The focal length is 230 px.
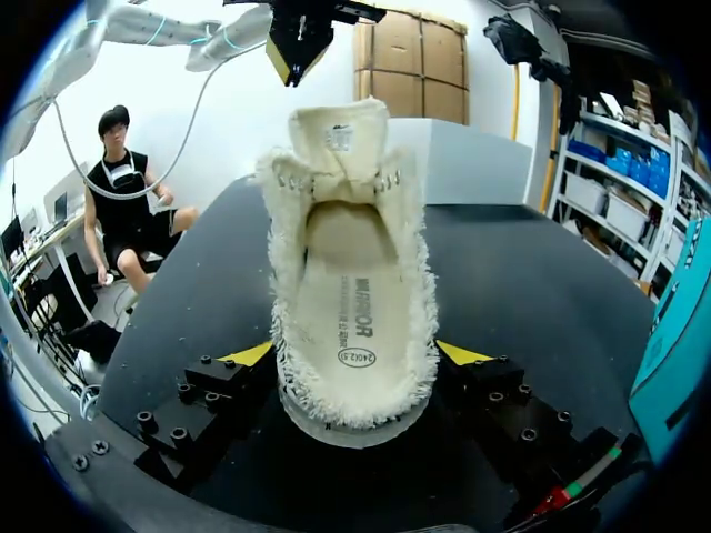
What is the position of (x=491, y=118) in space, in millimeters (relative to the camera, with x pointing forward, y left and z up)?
(1349, -1046, 1135)

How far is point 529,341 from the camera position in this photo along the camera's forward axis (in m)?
0.129

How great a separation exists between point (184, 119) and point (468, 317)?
176.4 cm

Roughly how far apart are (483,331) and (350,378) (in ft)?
0.339

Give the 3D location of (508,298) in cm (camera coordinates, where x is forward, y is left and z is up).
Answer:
(17.1, -13.0, -2.9)

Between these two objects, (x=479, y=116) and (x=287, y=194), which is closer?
(x=287, y=194)

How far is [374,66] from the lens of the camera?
1026 millimetres

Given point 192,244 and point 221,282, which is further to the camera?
point 192,244

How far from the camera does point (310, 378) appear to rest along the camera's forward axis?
0.267 ft

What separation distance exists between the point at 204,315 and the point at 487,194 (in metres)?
0.472

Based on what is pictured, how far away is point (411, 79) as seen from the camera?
110.6 cm

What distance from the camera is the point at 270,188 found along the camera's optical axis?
11.5cm

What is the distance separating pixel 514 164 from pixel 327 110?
424 mm

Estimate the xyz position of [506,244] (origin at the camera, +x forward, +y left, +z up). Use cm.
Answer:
(25.7, -19.0, 2.4)

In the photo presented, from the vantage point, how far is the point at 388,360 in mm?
103

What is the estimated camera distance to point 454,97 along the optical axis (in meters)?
1.210

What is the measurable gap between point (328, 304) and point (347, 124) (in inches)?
4.86

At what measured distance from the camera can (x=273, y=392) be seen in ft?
0.337

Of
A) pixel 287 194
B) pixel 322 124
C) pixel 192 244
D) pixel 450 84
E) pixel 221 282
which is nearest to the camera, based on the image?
pixel 287 194

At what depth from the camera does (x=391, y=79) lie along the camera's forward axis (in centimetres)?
108.9

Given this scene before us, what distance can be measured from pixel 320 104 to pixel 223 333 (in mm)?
1470

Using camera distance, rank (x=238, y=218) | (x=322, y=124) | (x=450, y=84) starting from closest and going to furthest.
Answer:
(x=322, y=124) → (x=238, y=218) → (x=450, y=84)

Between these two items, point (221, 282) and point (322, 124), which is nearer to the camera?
point (322, 124)
